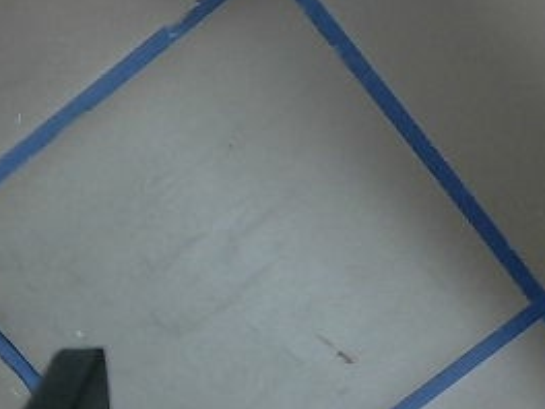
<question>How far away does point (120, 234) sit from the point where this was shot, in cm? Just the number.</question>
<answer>50.4</answer>
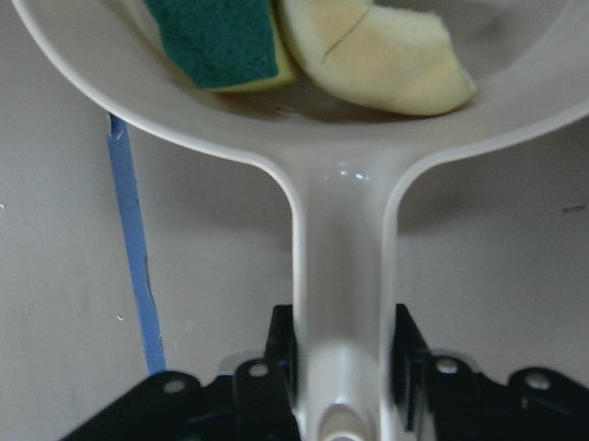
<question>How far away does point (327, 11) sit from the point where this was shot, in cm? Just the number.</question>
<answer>14.2</answer>
